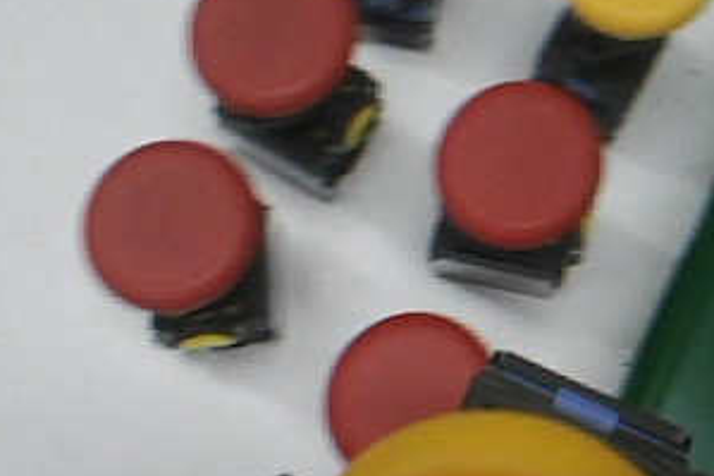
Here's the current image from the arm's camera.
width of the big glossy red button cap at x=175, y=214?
Approx. 1.5 inches.
